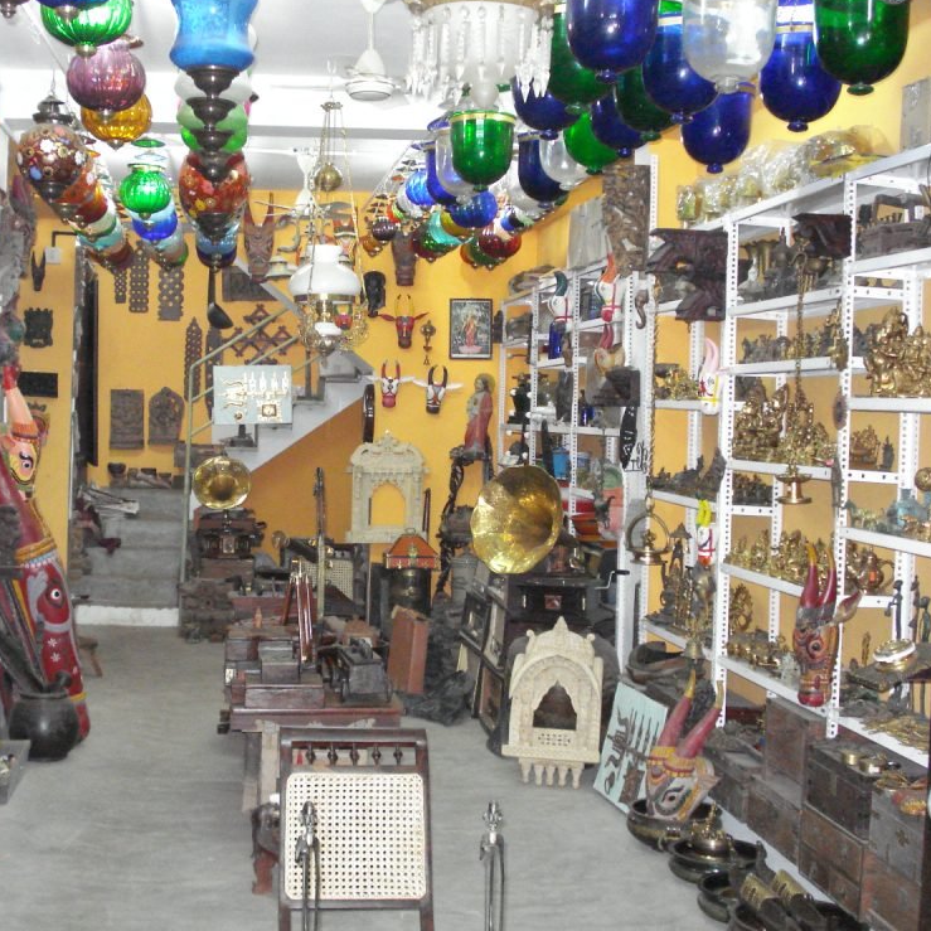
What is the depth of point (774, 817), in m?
4.660
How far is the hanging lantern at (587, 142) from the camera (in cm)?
385.7
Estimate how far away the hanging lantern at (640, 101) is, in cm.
305.3
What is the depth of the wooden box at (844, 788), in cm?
418.4
